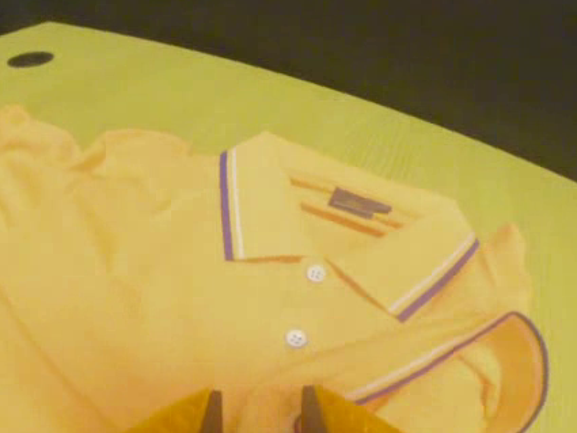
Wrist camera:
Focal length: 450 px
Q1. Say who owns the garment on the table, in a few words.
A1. can't tell from the photo

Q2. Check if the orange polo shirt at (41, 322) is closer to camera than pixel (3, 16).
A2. yes

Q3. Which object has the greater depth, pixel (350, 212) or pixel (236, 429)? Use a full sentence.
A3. Looking at pixel (350, 212) and pixel (236, 429), the one further back is pixel (350, 212).

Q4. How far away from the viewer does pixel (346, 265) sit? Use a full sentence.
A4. From the viewpoint of this photo, pixel (346, 265) is 22.1 centimetres away.

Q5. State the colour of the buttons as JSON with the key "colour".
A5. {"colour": "white"}

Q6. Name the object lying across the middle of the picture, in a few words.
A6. a polo shirt

